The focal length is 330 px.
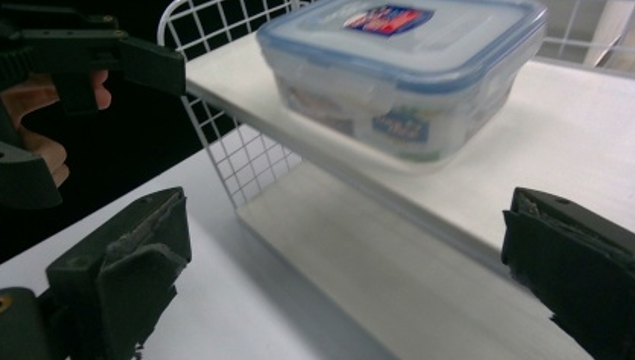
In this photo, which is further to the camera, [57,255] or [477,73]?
[57,255]

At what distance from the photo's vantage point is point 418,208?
14.0 cm

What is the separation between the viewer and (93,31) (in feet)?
0.601

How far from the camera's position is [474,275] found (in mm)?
309

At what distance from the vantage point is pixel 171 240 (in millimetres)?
79

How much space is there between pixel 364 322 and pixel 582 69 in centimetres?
24.5

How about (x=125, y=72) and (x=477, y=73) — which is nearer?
(x=477, y=73)

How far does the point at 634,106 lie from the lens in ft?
0.552

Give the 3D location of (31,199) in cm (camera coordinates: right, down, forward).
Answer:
(-9.9, 0.7, 11.3)

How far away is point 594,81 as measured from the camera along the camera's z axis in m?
0.187

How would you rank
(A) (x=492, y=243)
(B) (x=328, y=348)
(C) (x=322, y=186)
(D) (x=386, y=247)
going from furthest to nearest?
1. (C) (x=322, y=186)
2. (D) (x=386, y=247)
3. (B) (x=328, y=348)
4. (A) (x=492, y=243)

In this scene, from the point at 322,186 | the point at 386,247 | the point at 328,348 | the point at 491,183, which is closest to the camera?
the point at 491,183

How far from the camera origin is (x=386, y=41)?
0.148m

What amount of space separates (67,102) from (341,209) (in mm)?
280

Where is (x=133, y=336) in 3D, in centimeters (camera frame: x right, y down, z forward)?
(-3.6, 3.0, 6.4)

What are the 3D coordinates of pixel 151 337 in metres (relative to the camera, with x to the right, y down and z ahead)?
(-0.167, 0.159, 0.330)

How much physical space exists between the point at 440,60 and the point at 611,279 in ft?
0.310

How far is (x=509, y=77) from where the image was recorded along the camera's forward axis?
0.154m

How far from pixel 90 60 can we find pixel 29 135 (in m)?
0.066

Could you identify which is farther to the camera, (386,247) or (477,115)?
(386,247)

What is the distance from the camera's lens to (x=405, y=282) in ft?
1.031

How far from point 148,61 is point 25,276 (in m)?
0.399

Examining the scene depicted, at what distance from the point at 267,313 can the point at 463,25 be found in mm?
296
